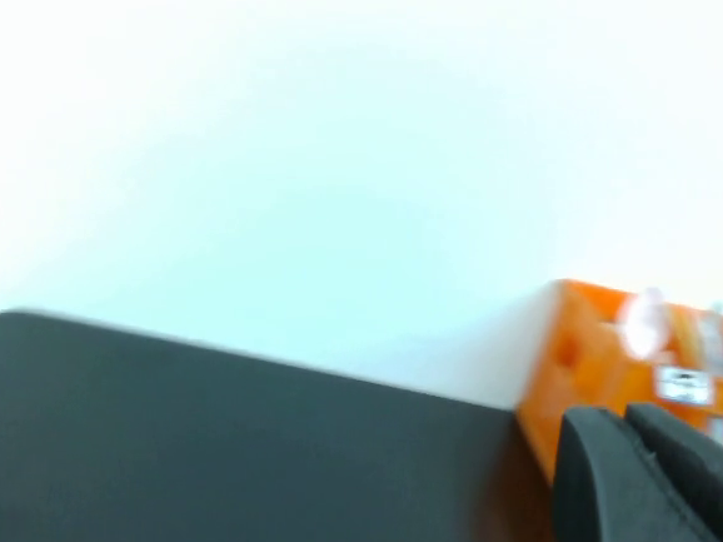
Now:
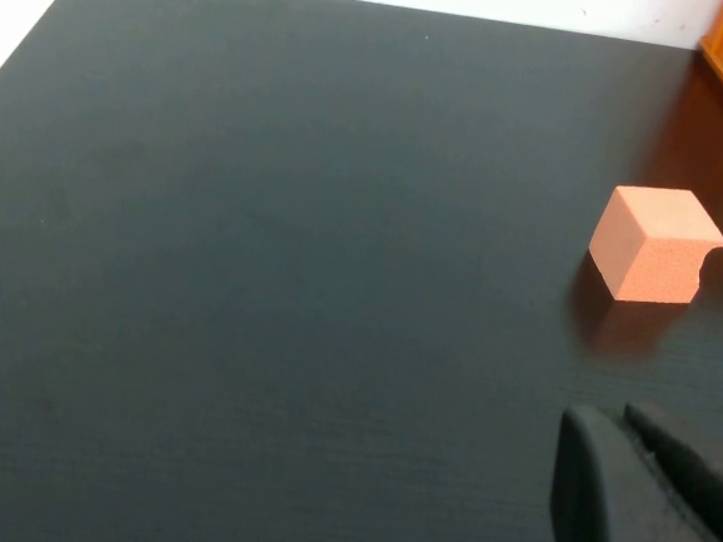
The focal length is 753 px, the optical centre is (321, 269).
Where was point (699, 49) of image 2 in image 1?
[516, 412]
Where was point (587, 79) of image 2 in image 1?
[422, 440]
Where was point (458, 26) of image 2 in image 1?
[320, 381]
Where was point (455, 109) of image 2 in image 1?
[309, 471]
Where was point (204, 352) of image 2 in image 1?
out of view
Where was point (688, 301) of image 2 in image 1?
out of view
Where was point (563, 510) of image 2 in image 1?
on the gripper
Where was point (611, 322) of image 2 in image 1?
out of view
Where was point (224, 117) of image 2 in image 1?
[103, 479]
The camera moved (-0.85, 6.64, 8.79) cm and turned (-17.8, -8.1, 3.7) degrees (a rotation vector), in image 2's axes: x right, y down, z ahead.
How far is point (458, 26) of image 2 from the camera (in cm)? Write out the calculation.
In image 1: (320, 381)
Lens distortion: small
Corrected for the turn = (320, 381) rotated by (17.8, 8.1, -3.7) degrees = (428, 141)
Shift in y = 141 - 26 = 115 px
Pixels from centre = 141 - 269 = -128 px
Depth = (focal length · move down - pixels from centre · move ahead) / shift = (753 · 6.64 - (-128) · 8.79) / 115 = (4999.92 - (-1125.12)) / 115 = 6125.04 / 115 = 53.3 cm
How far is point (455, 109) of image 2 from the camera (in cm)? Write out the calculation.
In image 1: (309, 471)
Lens distortion: small
Corrected for the turn = (309, 471) rotated by (17.8, 8.1, -3.7) degrees = (421, 230)
Shift in y = 230 - 109 = 121 px
Pixels from centre = 230 - 269 = -39 px
Depth = (focal length · move down - pixels from centre · move ahead) / shift = (753 · 6.64 - (-39) · 8.79) / 121 = (4999.92 - (-342.81)) / 121 = 5342.73 / 121 = 44.2 cm
